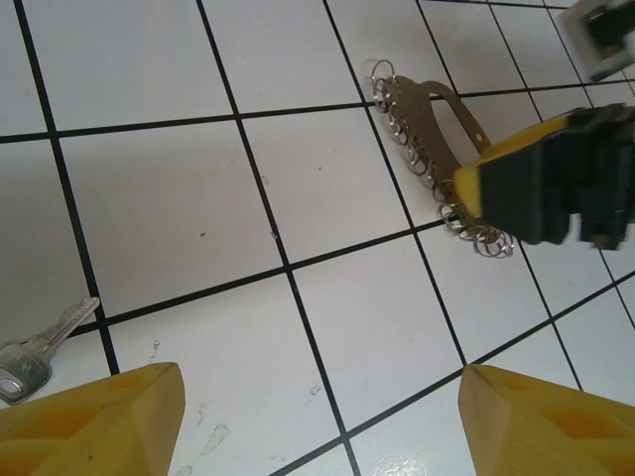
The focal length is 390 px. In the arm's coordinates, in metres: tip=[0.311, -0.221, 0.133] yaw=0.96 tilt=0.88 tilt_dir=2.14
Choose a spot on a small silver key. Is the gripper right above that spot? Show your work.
Small silver key: at (25, 362)
Going straight down, the gripper lands at: (218, 377)
Error right in the picture ≈ -0.084 m
Error up in the picture ≈ 0.006 m
Picture right, in the arm's axes = (cos(yaw), sin(yaw)) = (cos(0.96), sin(0.96)) = (0.574, 0.819)
Picture up, in the arm's axes = (-sin(yaw), cos(yaw)) = (-0.819, 0.574)
Move = error right × picture right + error up × picture up = -0.084 × (0.574, 0.819) + 0.006 × (-0.819, 0.574) = (-0.053, -0.065) m
Target = tip + move = (0.311, -0.221) + (-0.053, -0.065) = (0.258, -0.286) m
Length of the move = √((-0.053)² + (-0.065)²) = 0.084 m
Lined up (within 0.02 m)? 0.084 ≥ 0.02, so no
